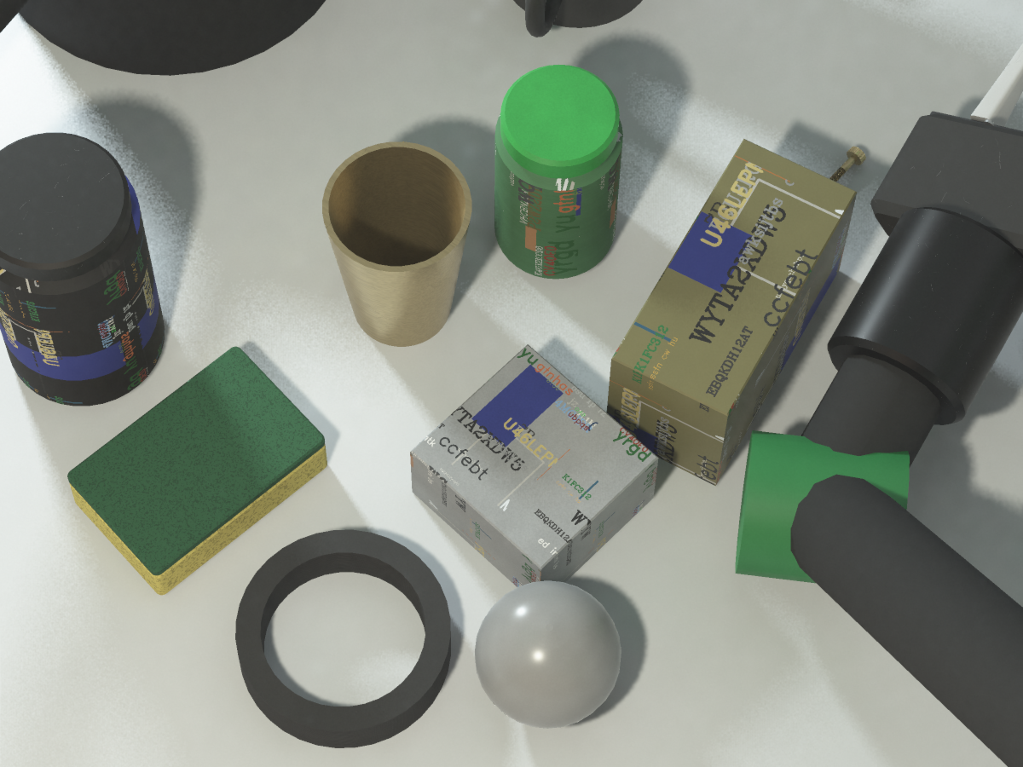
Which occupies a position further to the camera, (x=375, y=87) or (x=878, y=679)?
(x=375, y=87)

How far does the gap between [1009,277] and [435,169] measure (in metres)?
0.27

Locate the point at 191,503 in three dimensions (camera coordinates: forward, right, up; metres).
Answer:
(1.370, -0.149, -0.056)

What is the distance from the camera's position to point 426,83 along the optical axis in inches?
59.41

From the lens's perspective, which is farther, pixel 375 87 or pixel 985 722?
pixel 375 87

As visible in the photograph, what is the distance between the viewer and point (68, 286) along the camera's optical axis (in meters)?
1.32

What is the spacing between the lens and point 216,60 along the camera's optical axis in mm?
1504

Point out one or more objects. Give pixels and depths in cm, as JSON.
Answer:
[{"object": "bolt", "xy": [853, 158], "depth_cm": 148.4}, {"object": "jar", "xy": [557, 171], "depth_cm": 136.3}]

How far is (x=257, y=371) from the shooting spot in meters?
1.40

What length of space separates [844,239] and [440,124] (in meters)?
0.22

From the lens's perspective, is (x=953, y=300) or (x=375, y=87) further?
(x=375, y=87)

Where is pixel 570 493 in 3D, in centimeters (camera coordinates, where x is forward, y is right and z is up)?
(135.6, 2.7, -5.1)

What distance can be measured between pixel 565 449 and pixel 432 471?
6.3 cm

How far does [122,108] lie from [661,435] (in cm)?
33.4

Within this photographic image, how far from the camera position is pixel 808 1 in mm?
1533

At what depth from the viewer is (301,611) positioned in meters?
1.38

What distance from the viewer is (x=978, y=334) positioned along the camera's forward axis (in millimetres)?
1344

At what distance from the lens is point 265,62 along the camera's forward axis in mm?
1514
